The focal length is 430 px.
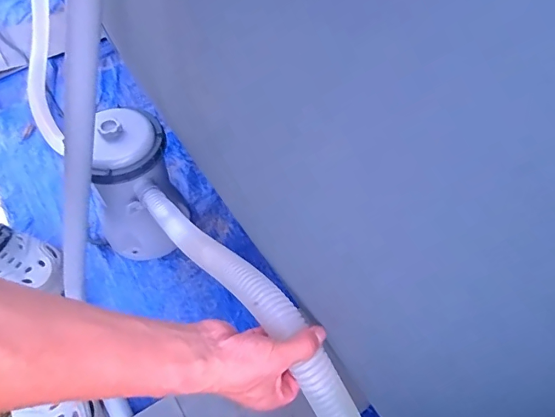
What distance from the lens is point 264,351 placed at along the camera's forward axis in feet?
1.179

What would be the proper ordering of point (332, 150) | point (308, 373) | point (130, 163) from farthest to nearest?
point (130, 163) → point (332, 150) → point (308, 373)

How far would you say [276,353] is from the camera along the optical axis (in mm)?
366

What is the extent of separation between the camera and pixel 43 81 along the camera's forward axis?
41.09 inches

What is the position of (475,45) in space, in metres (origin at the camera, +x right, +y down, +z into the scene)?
(0.180, -0.148, 0.395)

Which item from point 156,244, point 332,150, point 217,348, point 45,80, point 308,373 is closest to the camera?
point 217,348

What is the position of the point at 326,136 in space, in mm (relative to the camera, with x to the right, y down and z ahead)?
(65, -95, 580)

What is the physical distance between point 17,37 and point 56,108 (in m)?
0.350

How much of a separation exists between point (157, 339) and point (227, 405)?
1.396ft

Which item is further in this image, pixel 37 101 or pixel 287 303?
pixel 37 101

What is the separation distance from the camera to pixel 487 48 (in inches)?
15.29

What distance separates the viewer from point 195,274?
804mm

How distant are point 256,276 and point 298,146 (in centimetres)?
22.5

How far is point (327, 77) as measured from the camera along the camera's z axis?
0.541m

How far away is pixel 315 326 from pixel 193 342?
0.116m

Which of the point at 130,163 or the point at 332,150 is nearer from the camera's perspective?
the point at 332,150

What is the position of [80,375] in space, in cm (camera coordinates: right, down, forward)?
(-12.3, 10.4, 27.1)

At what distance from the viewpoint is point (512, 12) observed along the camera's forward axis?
34.3cm

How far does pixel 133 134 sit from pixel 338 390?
1.559 ft

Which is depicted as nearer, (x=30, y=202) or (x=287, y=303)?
(x=287, y=303)

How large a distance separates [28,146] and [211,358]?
85.2 centimetres

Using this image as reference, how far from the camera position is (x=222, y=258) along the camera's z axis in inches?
19.20

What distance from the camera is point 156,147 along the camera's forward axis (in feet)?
2.205
